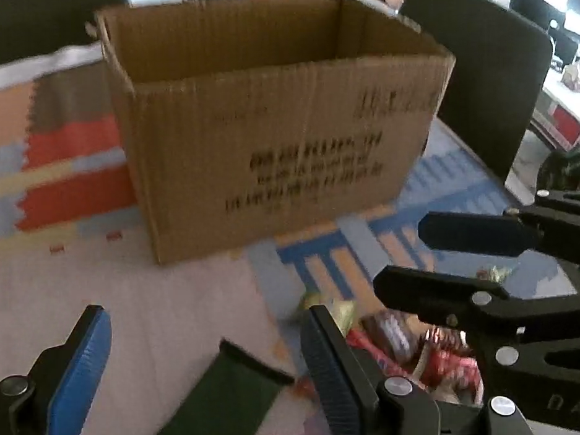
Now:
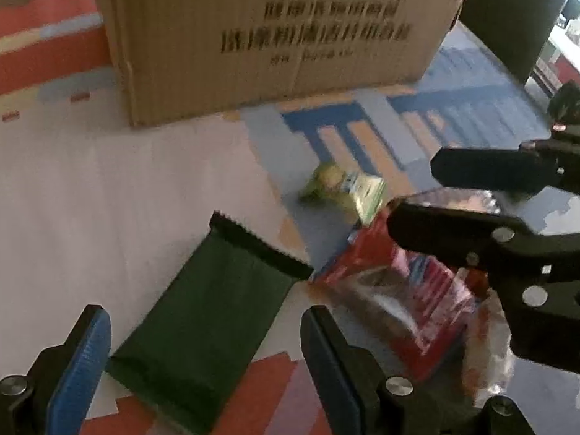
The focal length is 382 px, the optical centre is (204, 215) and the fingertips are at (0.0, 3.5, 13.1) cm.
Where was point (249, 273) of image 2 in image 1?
[247, 383]
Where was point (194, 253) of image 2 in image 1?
[207, 369]
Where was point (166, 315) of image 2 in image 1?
[187, 414]
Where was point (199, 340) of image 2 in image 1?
[211, 430]
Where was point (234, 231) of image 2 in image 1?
[236, 352]
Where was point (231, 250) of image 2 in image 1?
[234, 366]
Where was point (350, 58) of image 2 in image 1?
[332, 198]
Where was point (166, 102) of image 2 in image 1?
[184, 248]
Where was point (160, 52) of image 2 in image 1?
[177, 218]
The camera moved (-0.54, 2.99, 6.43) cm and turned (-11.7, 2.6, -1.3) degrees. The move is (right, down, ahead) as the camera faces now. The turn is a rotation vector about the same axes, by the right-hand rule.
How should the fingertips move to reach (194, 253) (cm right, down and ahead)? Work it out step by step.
In image 1: (207, 369)
Lens distortion: too large to triangulate
Depth by eye ≈ 16.8 cm
Right of the camera = (x - centre x) × depth / focal length = (194 - 204) × 16.8 / 382 = -0.4 cm
Down from the camera = (y - centre y) × depth / focal length = (253 - 215) × 16.8 / 382 = 1.7 cm
Offset = (right, down, depth) - fingertips = (-0.4, 1.7, 16.8) - (0.0, 3.5, 13.1) = (-0.4, -1.8, 3.7) cm
Between the fingers? no
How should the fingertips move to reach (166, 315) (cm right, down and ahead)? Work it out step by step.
In image 1: (187, 414)
Lens distortion: too large to triangulate
Depth by eye ≈ 15.5 cm
Right of the camera ≈ -1.6 cm
Down from the camera ≈ 4.2 cm
Offset = (right, down, depth) - fingertips = (-1.6, 4.2, 15.5) - (0.0, 3.5, 13.1) = (-1.6, 0.7, 2.4) cm
Between the fingers? no
